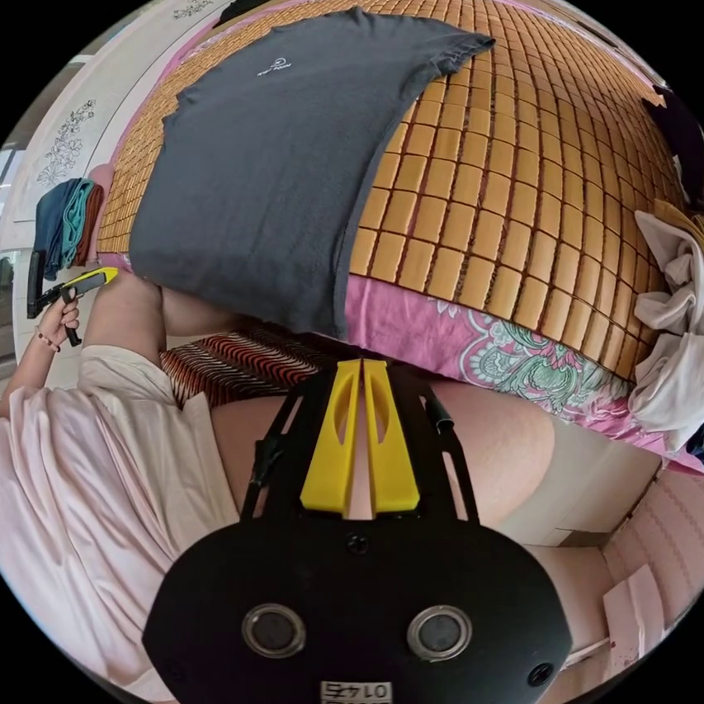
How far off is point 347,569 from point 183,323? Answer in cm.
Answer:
69.2 centimetres
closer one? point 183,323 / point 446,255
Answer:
Point 446,255
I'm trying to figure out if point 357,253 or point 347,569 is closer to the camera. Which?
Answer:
Point 347,569
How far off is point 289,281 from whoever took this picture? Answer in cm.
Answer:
21.9 centimetres
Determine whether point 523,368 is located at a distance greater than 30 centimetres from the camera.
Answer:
No
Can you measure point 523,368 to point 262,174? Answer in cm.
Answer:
33.4 centimetres
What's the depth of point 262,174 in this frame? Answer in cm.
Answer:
20.8 centimetres
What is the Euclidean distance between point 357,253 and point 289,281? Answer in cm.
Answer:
7.4 centimetres
